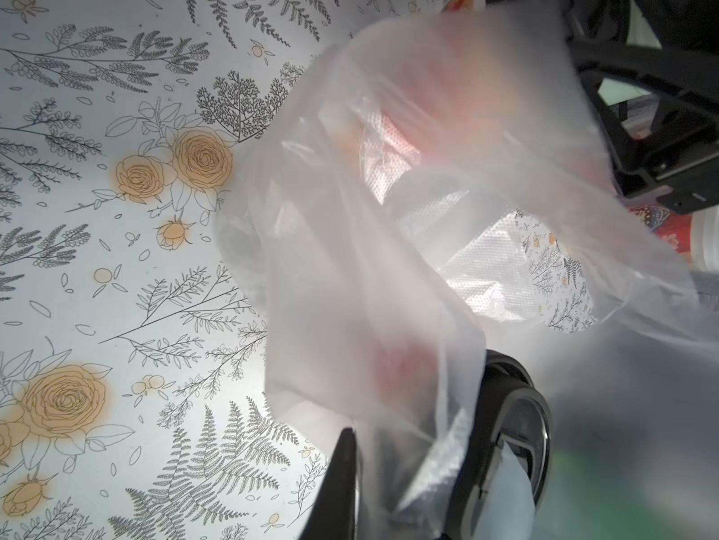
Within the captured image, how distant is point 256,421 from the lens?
0.258m

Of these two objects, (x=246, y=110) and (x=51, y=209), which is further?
(x=246, y=110)

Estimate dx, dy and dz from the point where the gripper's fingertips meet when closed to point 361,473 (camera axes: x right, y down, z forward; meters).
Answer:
(0.000, 0.001, -0.015)

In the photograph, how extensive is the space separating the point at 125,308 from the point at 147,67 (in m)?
0.152

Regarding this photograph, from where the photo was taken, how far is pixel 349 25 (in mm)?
272

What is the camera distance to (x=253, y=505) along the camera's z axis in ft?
0.861

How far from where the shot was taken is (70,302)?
0.627 feet

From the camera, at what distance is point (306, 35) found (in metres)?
0.253

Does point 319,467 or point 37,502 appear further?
point 319,467

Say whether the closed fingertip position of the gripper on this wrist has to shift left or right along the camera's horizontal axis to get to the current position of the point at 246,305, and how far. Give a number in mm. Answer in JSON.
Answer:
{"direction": "left", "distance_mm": 92}

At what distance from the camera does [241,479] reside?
0.255 meters

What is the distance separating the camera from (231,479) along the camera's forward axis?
9.89 inches

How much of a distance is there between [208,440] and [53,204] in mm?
185

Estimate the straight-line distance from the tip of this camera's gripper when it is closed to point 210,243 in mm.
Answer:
188

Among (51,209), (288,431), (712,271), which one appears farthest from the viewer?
(712,271)

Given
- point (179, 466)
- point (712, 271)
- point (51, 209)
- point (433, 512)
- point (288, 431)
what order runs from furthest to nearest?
point (712, 271) > point (288, 431) > point (179, 466) > point (51, 209) > point (433, 512)

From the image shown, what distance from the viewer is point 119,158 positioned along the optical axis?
0.648 feet

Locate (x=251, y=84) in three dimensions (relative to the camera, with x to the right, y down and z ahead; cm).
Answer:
(-8.4, -13.4, 23.4)

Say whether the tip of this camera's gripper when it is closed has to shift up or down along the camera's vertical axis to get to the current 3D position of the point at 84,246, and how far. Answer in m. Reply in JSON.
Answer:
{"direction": "up", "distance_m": 0.064}

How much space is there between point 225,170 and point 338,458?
0.214 metres

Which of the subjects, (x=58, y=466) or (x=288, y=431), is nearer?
(x=58, y=466)

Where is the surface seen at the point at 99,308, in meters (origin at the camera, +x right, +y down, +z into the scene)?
(-0.171, 0.023, 0.198)

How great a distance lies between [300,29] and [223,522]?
1.269ft

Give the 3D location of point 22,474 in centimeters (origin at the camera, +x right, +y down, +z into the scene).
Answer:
(-20.7, 11.7, 18.6)

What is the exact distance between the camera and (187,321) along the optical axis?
0.738 feet

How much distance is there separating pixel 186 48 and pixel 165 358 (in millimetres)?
206

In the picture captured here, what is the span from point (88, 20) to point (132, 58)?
2.6 centimetres
